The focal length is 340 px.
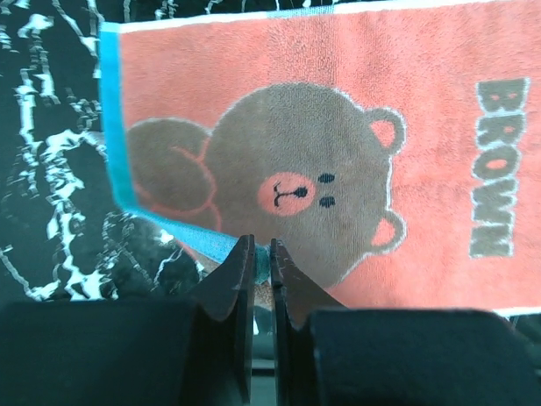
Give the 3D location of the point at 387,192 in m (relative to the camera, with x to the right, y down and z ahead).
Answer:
(0.091, -0.008, 0.267)

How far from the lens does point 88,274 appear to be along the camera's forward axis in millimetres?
270

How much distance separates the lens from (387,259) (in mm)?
280

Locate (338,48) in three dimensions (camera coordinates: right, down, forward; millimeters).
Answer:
(47, -108, 237)

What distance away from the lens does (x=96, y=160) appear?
24.9 cm

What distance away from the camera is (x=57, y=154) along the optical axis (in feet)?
0.806

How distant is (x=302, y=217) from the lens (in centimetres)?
26.9

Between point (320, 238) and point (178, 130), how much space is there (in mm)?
136

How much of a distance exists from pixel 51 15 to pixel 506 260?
0.392m

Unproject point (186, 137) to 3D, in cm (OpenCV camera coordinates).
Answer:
(-6.1, -4.8, 24.8)

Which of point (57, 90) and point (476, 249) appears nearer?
point (57, 90)

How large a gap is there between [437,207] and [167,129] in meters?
0.217

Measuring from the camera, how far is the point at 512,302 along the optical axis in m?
0.298

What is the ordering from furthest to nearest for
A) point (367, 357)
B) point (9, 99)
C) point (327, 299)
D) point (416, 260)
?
point (416, 260) → point (9, 99) → point (327, 299) → point (367, 357)

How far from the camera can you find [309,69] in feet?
0.788

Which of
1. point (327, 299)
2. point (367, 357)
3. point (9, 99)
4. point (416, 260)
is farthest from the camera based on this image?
point (416, 260)

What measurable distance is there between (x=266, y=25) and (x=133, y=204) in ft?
0.528

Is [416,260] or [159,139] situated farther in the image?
[416,260]

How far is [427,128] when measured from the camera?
25.7 centimetres

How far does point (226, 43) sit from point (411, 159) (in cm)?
16.0

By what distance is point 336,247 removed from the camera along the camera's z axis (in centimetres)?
27.6

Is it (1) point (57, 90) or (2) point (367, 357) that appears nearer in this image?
(2) point (367, 357)

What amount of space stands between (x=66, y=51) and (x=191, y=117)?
9.4cm
